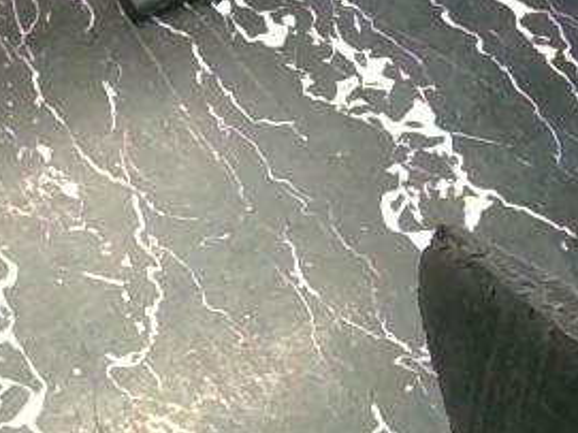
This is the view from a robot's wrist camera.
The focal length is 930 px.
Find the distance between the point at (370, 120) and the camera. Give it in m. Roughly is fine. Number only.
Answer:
0.45
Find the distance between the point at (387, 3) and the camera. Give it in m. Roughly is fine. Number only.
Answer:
0.49
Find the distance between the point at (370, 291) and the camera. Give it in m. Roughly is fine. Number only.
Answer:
0.41
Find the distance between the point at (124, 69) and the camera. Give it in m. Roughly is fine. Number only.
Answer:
0.44
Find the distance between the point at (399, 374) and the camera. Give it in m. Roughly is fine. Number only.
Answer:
0.40
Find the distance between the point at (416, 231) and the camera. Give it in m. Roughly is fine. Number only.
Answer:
0.43
